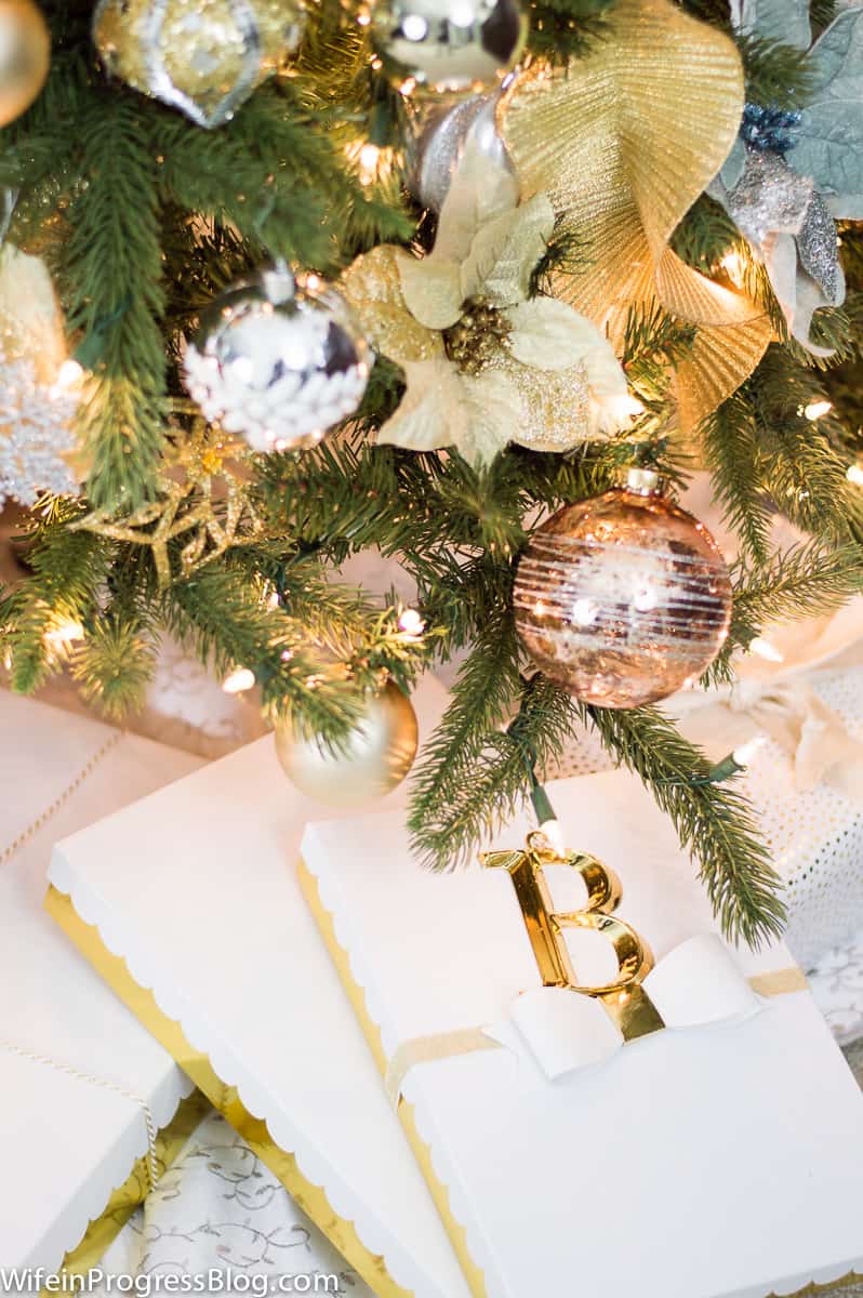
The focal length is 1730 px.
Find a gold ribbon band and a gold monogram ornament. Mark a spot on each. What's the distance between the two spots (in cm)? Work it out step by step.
Gold ribbon band: at (486, 1043), depth ≈ 75.2 cm
Gold monogram ornament: at (593, 919), depth ≈ 77.3 cm
Difference in the image plane ≈ 7.0 cm
Depth difference = 77.3 - 75.2 = 2.1 cm
Total distance = √(difference in the image plane² + depth difference²) = √(7.0² + 2.1²) = 7.3 cm
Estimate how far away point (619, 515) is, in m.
0.706
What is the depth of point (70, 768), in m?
0.935
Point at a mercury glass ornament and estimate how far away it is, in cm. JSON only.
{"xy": [622, 597], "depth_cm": 69.8}
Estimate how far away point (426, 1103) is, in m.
0.730
